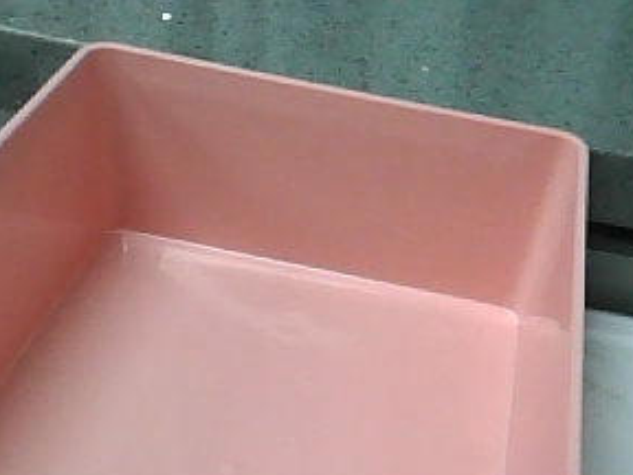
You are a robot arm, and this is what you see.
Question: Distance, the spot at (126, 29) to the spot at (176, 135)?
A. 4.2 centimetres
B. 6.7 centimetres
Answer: B

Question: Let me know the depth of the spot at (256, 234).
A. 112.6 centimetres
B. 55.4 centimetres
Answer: B

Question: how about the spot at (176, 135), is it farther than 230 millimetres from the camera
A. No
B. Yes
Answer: B

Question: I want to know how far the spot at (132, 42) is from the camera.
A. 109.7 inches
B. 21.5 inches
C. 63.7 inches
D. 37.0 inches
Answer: B

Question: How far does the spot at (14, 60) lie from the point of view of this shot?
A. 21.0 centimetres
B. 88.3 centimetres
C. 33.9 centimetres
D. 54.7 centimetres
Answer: D

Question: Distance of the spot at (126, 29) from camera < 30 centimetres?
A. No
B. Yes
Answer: A

